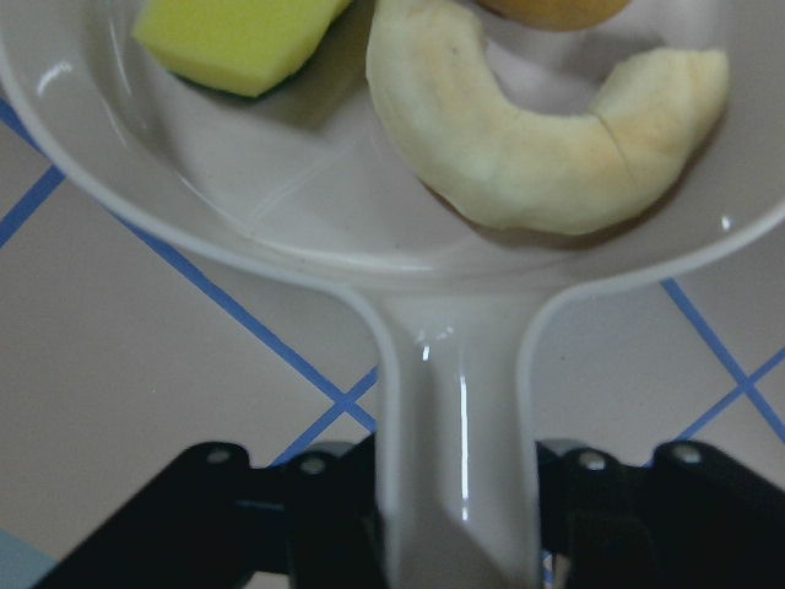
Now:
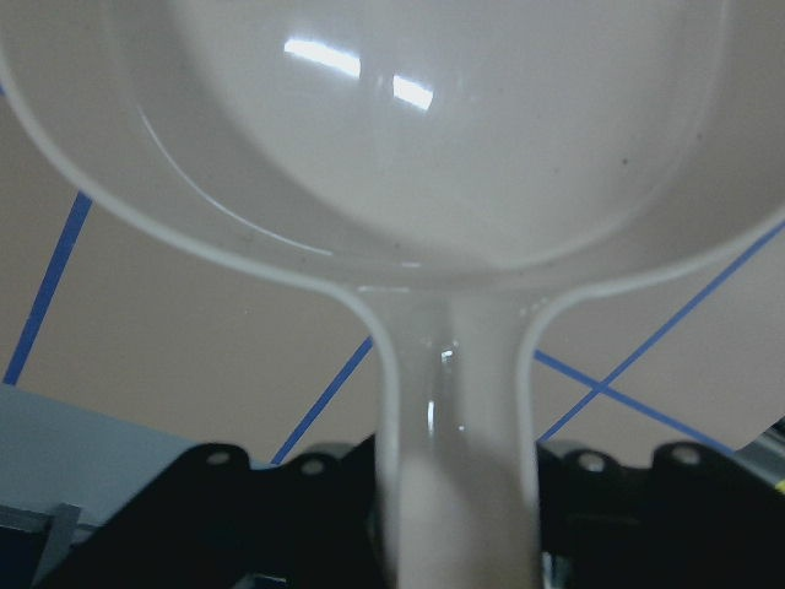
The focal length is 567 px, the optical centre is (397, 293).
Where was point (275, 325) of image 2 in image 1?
[203, 407]
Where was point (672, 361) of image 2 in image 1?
hidden
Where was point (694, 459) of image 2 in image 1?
on the gripper
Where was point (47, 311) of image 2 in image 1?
out of view
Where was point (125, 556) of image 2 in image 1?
on the gripper
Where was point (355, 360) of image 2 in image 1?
hidden
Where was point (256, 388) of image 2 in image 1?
hidden
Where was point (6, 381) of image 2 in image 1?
out of view
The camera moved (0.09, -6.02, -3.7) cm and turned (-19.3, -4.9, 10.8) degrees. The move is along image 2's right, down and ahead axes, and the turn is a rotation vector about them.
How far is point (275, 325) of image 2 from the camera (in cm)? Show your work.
In image 1: (203, 407)
Lens distortion: small
With the camera's turn undone = (203, 407) rotated by (19.3, 4.9, -10.8) degrees = (265, 243)
Shift in y = 243 − 325 = -82 px
Pixels from centre = 243 − 293 = -50 px
Depth = (focal length × move down − pixels from centre × move ahead) / shift = (567 × (-6.02) − (-50) × (-3.7)) / (-82) = (-3413.34 − 185) / (-82) = -3598.34 / (-82) = 43.9 cm
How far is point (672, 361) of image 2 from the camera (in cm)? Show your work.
In image 1: hidden, so can't triangulate
Estimated depth ≈ 52.0 cm
